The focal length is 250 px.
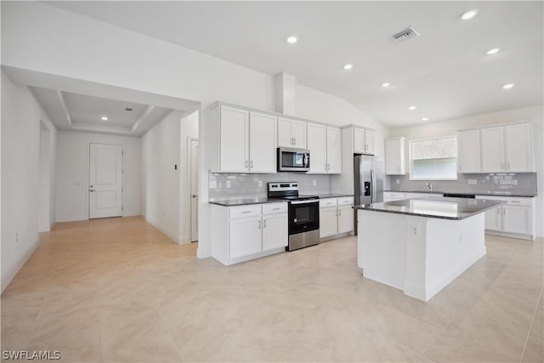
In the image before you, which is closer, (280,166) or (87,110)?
(280,166)

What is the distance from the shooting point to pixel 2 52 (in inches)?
101

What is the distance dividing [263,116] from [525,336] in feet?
12.7

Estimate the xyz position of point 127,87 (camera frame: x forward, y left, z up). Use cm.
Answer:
(323, 187, 122)

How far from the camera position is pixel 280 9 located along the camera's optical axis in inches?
115

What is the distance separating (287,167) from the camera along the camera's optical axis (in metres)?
4.52

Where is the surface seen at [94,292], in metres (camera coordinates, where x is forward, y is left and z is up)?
(2.71, 1.91, -1.20)

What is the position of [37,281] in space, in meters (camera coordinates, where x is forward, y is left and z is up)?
(2.99, 2.79, -1.19)

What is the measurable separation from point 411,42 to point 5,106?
522cm

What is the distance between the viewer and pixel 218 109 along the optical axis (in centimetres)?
378

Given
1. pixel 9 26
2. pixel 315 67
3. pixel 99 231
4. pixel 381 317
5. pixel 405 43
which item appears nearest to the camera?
pixel 381 317

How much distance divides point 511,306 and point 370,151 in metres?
3.86

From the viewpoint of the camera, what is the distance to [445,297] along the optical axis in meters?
2.55

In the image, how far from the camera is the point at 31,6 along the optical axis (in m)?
2.69

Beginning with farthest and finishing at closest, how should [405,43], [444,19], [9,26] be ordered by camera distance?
[405,43], [444,19], [9,26]

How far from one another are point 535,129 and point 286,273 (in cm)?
586

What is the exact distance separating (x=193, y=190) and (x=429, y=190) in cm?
585

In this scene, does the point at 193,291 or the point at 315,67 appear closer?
the point at 193,291

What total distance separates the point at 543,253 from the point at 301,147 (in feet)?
13.8

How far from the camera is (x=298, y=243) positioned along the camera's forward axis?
4281mm

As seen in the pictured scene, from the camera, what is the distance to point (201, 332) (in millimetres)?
2004

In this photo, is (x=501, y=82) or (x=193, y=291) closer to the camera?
(x=193, y=291)

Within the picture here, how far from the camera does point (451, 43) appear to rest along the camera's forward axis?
3.59m
